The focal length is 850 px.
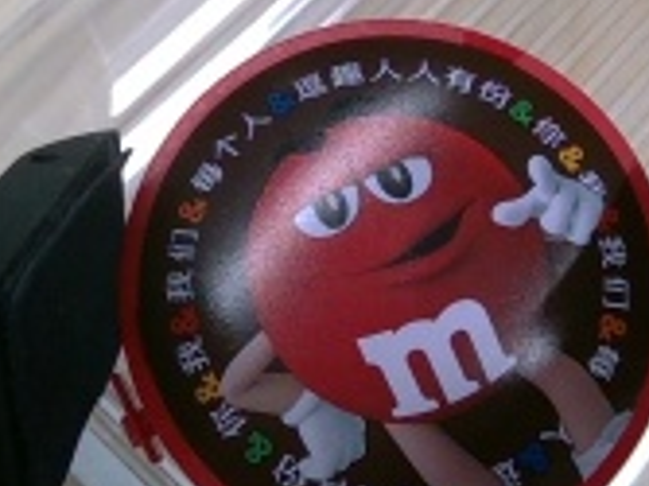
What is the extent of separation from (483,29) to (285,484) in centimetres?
20.0

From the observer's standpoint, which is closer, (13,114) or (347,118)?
(347,118)

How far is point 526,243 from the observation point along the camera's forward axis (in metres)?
0.091

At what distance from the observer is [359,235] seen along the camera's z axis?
9.1 cm

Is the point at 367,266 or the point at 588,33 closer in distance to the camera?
the point at 367,266

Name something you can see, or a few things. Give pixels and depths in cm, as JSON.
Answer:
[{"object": "red-lidded candy tub", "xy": [398, 320], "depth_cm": 9.0}]

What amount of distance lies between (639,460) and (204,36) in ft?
0.577

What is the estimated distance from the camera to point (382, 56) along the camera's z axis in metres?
0.094

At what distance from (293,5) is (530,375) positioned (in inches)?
7.57

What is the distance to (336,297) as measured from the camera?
3.55 inches

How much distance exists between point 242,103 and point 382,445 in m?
0.040

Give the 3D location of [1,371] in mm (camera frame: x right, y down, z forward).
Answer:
(-27, 11, 72)

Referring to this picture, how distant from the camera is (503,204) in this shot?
91 millimetres

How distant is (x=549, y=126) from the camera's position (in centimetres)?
9.2

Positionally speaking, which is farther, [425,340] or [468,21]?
[468,21]

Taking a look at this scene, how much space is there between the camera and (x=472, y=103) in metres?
0.092

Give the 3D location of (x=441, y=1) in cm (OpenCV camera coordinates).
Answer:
(3.7, -7.6, 25.9)

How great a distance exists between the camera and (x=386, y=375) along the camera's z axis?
0.293 ft
